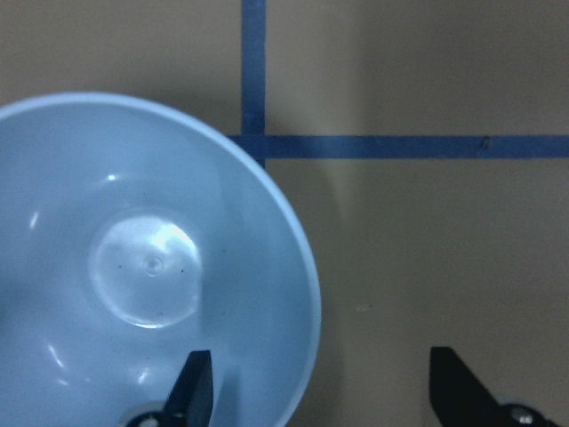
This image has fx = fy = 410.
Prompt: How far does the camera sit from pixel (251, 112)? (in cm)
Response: Close to 17 cm.

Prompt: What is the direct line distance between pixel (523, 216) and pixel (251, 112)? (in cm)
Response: 13 cm

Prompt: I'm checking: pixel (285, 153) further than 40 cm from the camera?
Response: No

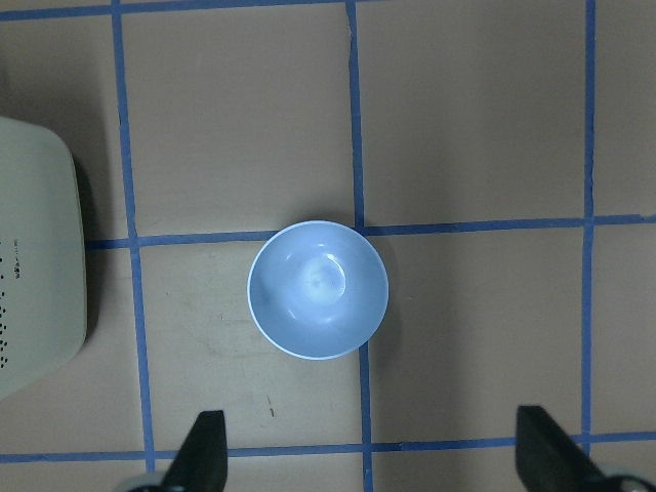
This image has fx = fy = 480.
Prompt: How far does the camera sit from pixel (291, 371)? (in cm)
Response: Close to 52 cm.

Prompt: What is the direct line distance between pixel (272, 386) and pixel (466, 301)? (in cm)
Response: 23 cm

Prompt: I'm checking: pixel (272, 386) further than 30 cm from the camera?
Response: Yes

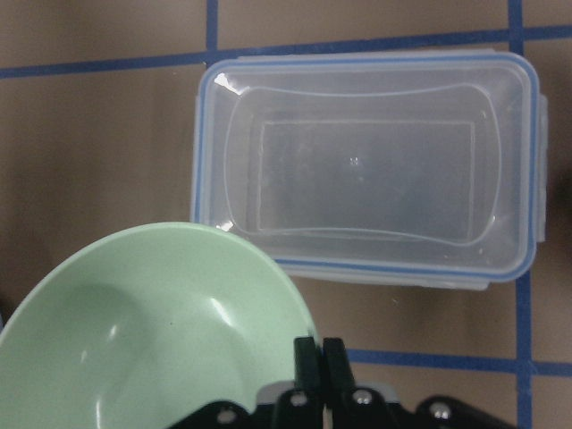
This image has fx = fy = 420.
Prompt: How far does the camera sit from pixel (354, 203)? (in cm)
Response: Close to 32 cm.

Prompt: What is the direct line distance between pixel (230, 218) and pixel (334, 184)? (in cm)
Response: 9 cm

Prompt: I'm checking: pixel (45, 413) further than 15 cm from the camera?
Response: Yes

